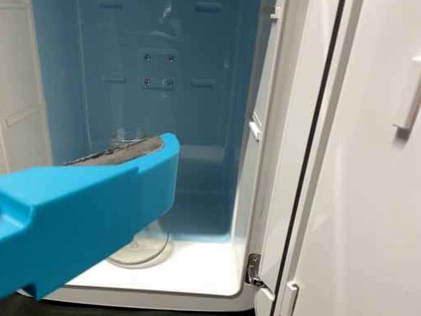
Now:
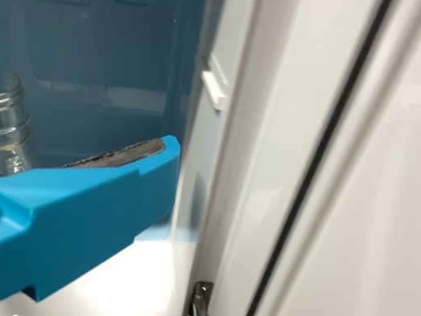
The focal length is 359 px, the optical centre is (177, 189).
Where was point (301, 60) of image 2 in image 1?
[293, 119]
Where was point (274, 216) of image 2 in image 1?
[289, 199]
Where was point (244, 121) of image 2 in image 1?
[270, 150]
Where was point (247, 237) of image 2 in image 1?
[277, 216]
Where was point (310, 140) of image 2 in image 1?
[300, 155]
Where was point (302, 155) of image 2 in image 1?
[298, 163]
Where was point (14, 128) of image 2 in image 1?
hidden
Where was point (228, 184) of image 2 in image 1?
[264, 187]
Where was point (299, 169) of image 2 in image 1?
[297, 171]
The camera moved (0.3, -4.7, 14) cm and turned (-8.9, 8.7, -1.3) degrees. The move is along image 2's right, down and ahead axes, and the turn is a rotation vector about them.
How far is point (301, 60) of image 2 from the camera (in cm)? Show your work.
In image 1: (293, 119)
Lens distortion: small
Without the rotation = (293, 119) rotated by (8.9, -8.7, 1.3) degrees = (241, 65)
Parallax in x = 241 - 301 = -60 px
Pixels from centre = 241 - 177 = 64 px
Depth = (focal length * move right - pixels from centre * move ahead) / parallax = (359 * 0.3 - 64 * 14) / (-60) = (107.7 - 896) / (-60) = -788.3 / (-60) = 13.1 cm
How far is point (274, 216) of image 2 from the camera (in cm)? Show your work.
In image 1: (289, 199)
Lens distortion: small
Without the rotation = (289, 199) rotated by (8.9, -8.7, 1.3) degrees = (232, 145)
Parallax in y = 145 - 216 = -71 px
Pixels from centre = 145 - 189 = -44 px
Depth = (focal length * move down - pixels from centre * move ahead) / parallax = (359 * (-4.7) - (-44) * 14) / (-71) = (-1687.3 - (-616)) / (-71) = -1071.3 / (-71) = 15.1 cm
